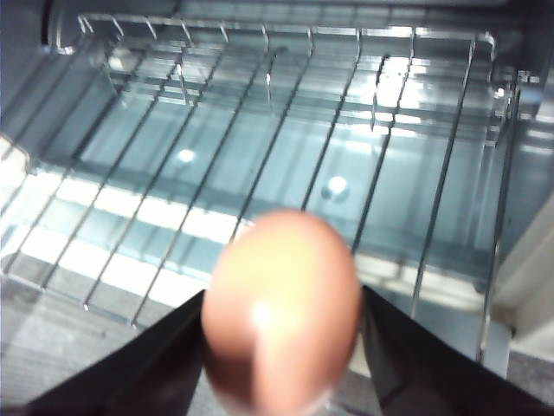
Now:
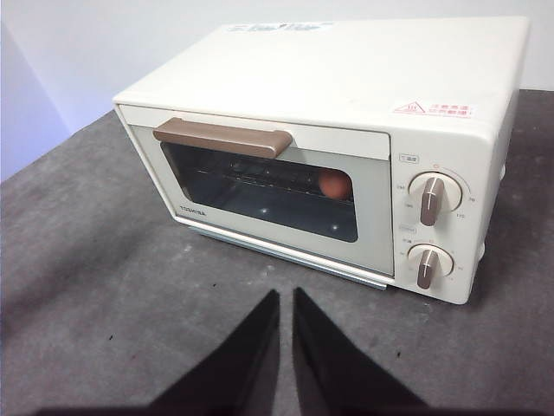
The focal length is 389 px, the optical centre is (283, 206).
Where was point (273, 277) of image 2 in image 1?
hidden
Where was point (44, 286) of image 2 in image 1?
out of view
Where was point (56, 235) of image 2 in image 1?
out of view
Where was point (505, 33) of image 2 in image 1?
out of view
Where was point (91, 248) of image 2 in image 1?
out of view
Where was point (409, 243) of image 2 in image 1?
out of view
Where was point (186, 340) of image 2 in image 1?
out of view
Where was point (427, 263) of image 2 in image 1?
out of view
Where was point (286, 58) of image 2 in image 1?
out of view
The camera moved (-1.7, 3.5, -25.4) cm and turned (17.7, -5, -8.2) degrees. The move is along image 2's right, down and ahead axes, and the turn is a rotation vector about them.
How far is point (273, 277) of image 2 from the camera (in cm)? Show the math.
Same point in image 1: hidden, so can't triangulate
Depth by eye ~ 44.8 cm
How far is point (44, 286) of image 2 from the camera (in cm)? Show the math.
Same point in image 1: out of view, so can't triangulate
Depth by eye ~ 50.9 cm
